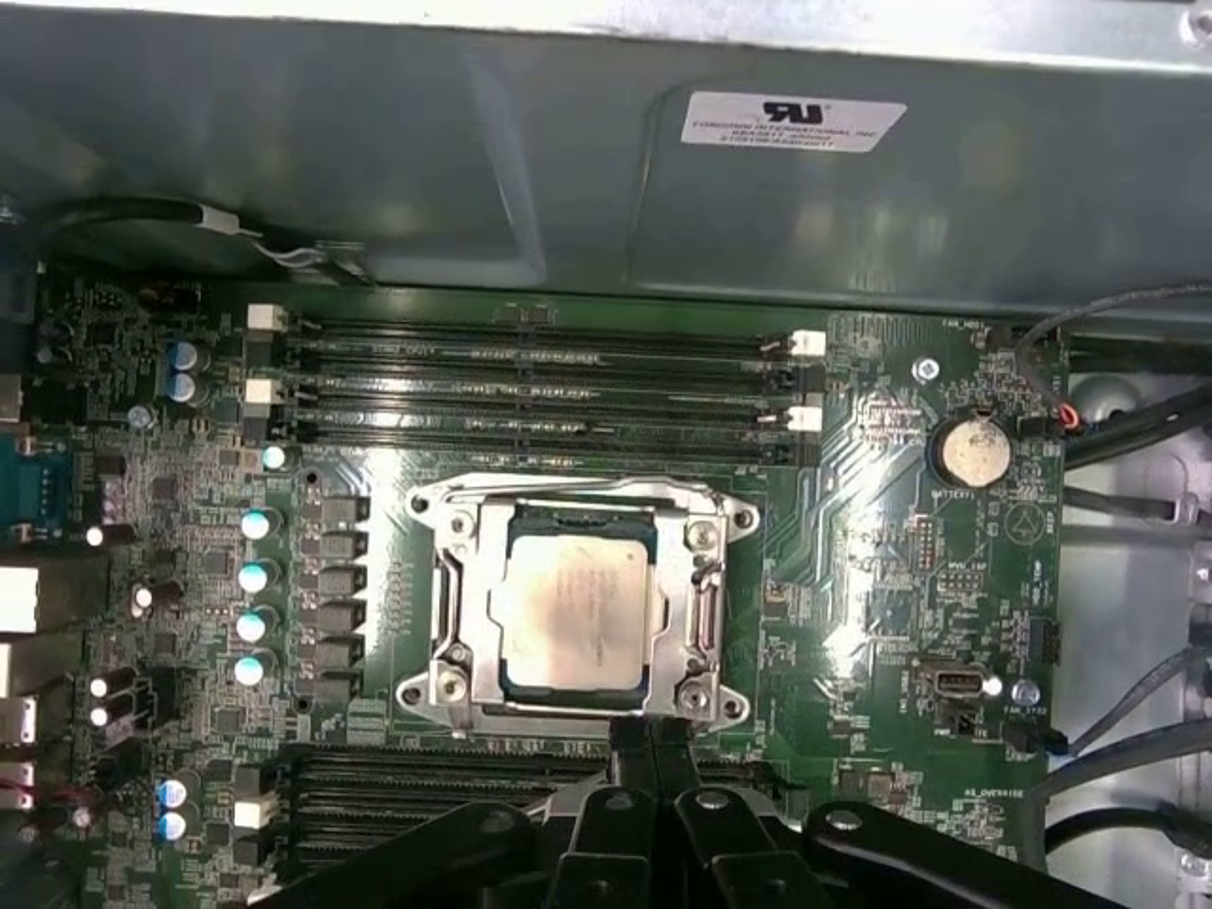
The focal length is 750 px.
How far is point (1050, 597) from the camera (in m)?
0.223
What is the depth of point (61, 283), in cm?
21.6
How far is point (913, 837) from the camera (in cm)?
10.3
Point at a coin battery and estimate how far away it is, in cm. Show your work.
Position in the image: (976, 453)
Endpoints: (930, 467), (1008, 436)
Size in pixels = √((1008 − 930)² + (467 − 436)²) = 84 px
True size ≈ 2.4 cm
Depth = focal length × true size / size in pixels = 750 × 2.4 / 84 = 21.4 cm
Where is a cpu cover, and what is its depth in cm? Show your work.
Position in the image: (707, 608)
Endpoints: (435, 600), (724, 608)
Size in pixels = √((724 − 435)² + (608 − 600)²) = 289 px
True size ≈ 8.2 cm
Depth = focal length × true size / size in pixels = 750 × 8.2 / 289 = 21.3 cm
